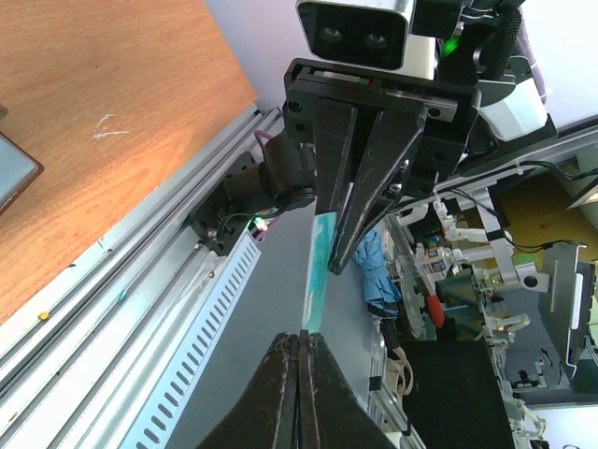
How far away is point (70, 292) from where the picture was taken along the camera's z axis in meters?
0.291

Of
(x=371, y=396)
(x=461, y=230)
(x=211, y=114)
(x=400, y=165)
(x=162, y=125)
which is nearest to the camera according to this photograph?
(x=400, y=165)

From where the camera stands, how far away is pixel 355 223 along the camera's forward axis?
0.530ft

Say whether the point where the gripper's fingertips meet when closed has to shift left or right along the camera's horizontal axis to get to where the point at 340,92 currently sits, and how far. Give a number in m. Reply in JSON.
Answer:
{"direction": "right", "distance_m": 0.021}

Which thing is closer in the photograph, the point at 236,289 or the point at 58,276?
the point at 58,276

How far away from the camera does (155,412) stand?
0.315 metres

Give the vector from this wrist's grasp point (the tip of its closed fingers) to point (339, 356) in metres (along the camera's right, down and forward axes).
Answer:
(0.076, 0.204, 0.547)

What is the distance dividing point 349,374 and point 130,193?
49.5 cm

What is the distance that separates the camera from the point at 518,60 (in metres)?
0.253

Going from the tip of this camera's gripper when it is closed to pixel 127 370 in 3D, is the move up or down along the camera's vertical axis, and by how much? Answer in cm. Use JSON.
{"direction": "down", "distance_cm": 9.2}

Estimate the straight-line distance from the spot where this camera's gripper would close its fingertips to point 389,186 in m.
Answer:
0.126

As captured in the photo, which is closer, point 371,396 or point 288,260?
point 288,260

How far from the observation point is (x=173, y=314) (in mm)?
364

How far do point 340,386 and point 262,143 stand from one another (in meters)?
0.576

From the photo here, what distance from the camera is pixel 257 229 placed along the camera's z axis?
0.539 meters

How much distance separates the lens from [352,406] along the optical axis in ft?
0.194

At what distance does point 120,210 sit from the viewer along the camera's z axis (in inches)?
13.78

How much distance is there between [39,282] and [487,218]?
2.396ft

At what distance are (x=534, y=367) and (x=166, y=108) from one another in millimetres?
3896

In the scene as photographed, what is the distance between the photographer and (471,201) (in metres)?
0.731

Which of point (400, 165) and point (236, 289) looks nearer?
point (400, 165)

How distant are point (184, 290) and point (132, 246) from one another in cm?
7.1

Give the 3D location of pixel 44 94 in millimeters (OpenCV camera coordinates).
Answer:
(-220, -111, 317)

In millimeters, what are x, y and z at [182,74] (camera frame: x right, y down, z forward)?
(-156, -203, 502)

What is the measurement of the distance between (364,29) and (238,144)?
0.456m

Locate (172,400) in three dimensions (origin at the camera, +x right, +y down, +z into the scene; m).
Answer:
(-0.113, 0.164, 0.333)

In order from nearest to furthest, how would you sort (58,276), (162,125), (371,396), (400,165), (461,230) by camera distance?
(400,165), (58,276), (162,125), (371,396), (461,230)
